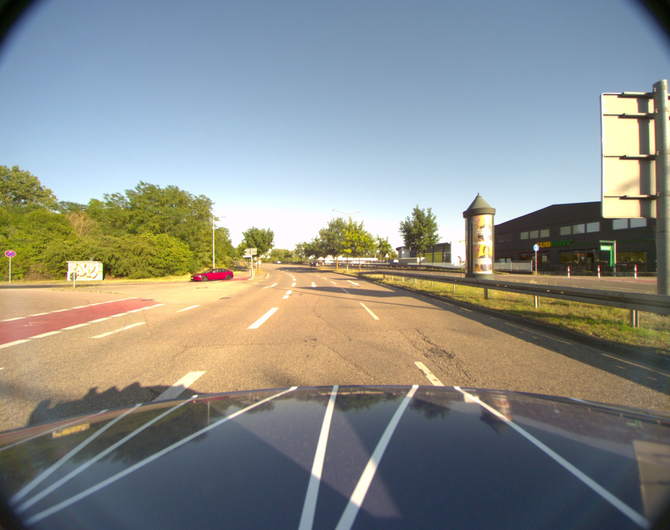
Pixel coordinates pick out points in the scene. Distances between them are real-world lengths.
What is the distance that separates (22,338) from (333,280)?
61.9 feet

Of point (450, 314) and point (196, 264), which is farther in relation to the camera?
point (196, 264)

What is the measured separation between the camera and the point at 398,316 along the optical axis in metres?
7.43

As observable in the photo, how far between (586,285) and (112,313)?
76.3ft

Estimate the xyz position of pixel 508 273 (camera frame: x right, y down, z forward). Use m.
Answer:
(18.52, 0.60, 25.35)

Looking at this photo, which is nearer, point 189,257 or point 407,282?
point 407,282

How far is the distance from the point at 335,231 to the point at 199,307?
113 feet

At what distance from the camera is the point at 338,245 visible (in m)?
41.7

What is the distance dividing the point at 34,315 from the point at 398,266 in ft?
132

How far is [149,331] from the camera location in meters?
6.40

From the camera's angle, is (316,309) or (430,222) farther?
(430,222)

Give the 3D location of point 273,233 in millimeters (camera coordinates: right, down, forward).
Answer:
(-10892, -5932, 40691)

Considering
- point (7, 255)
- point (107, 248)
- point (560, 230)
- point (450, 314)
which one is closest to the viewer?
point (450, 314)

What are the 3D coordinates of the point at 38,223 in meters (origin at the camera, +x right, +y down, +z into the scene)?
(-36.03, -5.30, 28.43)

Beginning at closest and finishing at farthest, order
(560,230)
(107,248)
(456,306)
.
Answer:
1. (456,306)
2. (107,248)
3. (560,230)

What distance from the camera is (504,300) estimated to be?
8.81 m

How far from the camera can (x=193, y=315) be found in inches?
330

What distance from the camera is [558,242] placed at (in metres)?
28.5

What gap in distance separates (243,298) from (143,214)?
37.5 m

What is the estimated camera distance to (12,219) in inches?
1216

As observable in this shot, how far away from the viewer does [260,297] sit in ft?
42.3

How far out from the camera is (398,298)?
1103 cm

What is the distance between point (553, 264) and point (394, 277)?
21.2 meters
